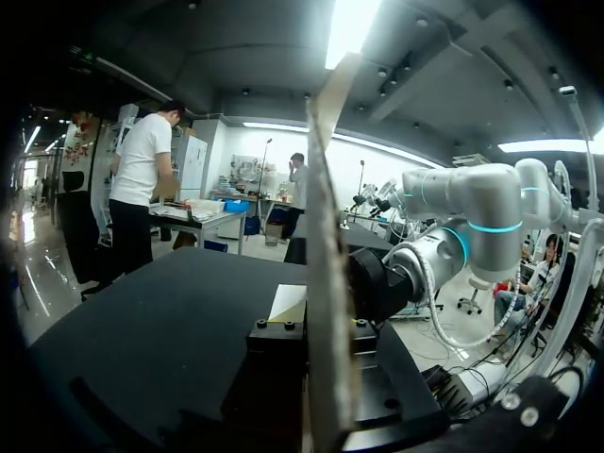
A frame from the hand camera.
### How far is the surface at (289,256) from me, looking through this camera?
It's about 1.18m away.

### How far away from the viewer does the surface at (358,100) sit?
Estimated at 3.44m.

### Could you check if the surface at (393,288) is closer to the camera than 0.5m?
yep

### Can you tell how far the surface at (174,91) is from the camera?
2.16m, roughly.

### Is the surface at (217,221) more in the foreground than the surface at (391,119)?
yep

